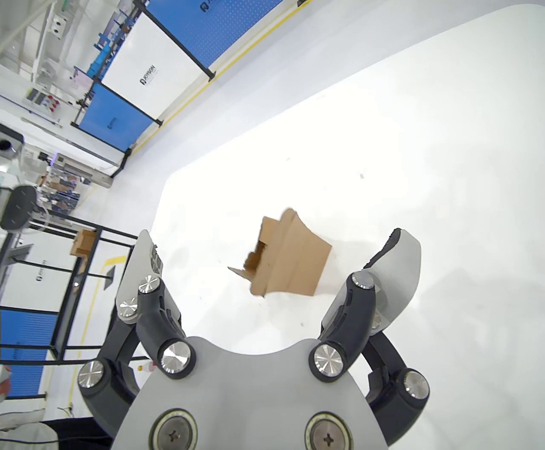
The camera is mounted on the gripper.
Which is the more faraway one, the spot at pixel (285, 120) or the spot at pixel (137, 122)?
spot at pixel (137, 122)
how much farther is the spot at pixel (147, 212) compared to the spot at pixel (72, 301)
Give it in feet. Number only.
4.5
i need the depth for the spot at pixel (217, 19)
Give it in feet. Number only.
7.2
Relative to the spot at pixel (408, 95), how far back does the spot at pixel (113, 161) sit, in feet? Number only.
10.9
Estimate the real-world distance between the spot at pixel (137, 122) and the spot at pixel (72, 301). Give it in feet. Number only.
10.4
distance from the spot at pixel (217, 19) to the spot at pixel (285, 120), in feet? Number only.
9.0
